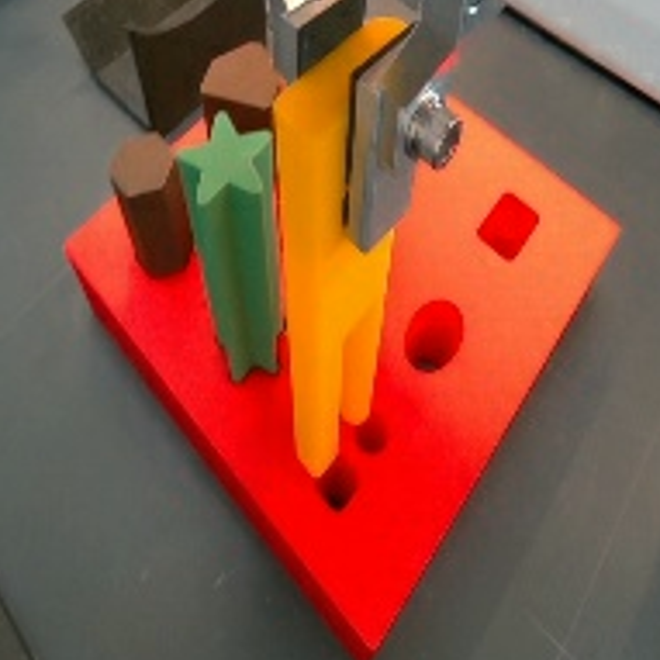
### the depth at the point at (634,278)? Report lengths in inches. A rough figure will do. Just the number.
14

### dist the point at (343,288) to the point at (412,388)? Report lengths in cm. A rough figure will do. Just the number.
12

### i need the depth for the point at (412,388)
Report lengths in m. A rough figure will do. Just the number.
0.27

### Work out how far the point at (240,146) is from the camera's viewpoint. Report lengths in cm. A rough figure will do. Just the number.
20

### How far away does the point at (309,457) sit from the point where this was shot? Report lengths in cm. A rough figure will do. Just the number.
23

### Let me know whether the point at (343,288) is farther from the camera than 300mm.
no

